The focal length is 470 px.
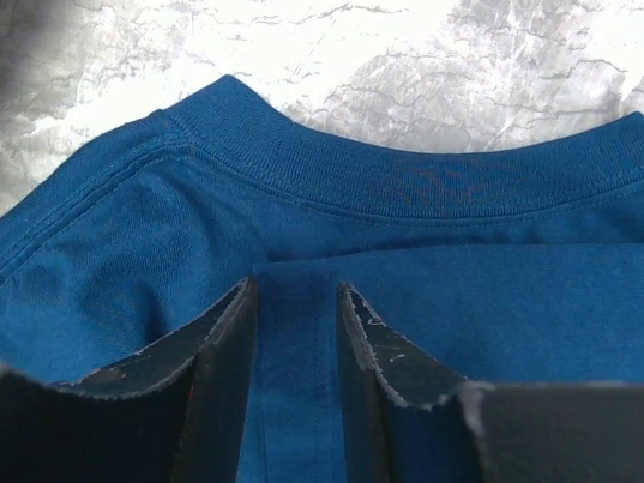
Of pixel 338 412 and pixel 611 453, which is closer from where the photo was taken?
pixel 611 453

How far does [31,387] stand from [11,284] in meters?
0.141

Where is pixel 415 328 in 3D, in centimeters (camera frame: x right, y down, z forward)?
(3.2, 3.0, 15.9)

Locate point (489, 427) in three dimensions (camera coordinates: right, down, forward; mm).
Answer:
(11, 13, 32)

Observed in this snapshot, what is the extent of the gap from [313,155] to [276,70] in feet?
0.104

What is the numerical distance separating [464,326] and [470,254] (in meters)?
0.024

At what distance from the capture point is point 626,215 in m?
0.164

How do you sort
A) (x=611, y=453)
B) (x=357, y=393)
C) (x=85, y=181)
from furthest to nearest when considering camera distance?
1. (x=85, y=181)
2. (x=357, y=393)
3. (x=611, y=453)

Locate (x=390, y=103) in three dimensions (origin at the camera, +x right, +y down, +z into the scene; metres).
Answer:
(0.023, -0.047, 0.161)

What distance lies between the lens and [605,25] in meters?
0.162

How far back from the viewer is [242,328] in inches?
4.92

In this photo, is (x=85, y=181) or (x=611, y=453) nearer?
(x=611, y=453)

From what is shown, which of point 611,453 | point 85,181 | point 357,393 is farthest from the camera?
point 85,181

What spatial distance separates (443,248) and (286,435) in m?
0.084

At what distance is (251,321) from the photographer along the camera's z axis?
0.140 meters

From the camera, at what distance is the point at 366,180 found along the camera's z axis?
0.157 meters

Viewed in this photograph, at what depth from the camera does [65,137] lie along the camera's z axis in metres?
0.155

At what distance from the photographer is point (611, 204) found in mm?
164

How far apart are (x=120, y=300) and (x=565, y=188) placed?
0.154 m

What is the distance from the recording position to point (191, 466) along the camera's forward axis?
78 mm

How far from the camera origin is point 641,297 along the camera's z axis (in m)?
0.161

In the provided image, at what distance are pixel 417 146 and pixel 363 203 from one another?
2.9 cm

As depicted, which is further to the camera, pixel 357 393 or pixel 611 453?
pixel 357 393
